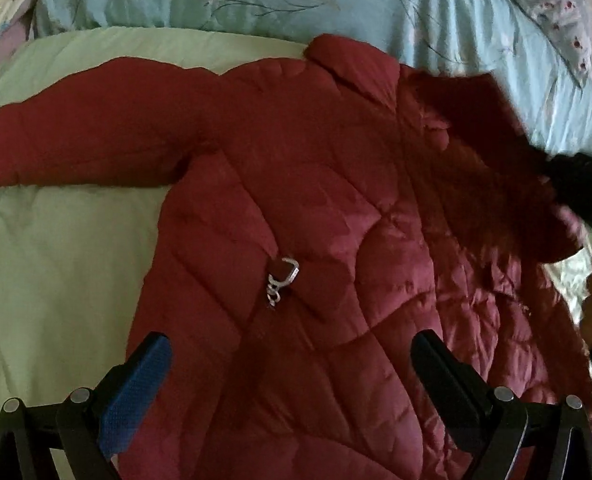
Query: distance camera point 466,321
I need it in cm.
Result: 24.8 cm
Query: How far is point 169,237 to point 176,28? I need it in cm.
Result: 36.4 cm
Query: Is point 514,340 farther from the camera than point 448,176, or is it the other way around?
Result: point 448,176
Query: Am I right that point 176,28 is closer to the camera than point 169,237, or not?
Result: no
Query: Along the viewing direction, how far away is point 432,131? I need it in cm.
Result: 39.2 cm
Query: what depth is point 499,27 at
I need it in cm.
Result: 37.2 cm
